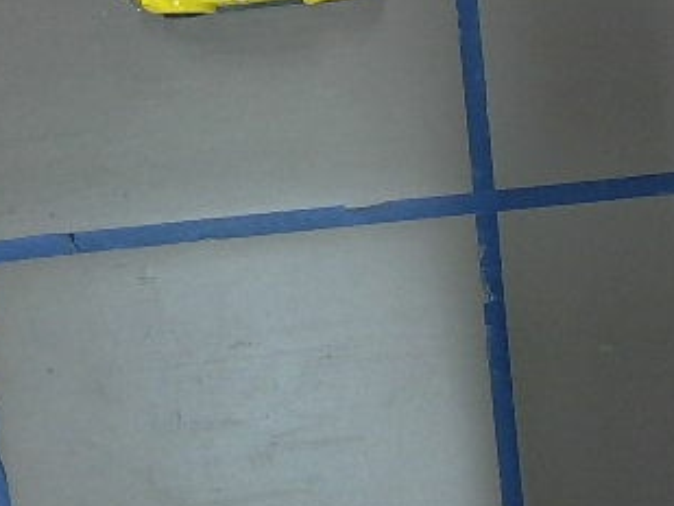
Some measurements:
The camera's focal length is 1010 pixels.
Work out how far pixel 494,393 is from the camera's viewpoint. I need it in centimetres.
47 centimetres
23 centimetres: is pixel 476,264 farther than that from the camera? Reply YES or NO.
YES
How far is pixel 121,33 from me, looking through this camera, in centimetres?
46 centimetres
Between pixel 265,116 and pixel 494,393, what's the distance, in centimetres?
17 centimetres
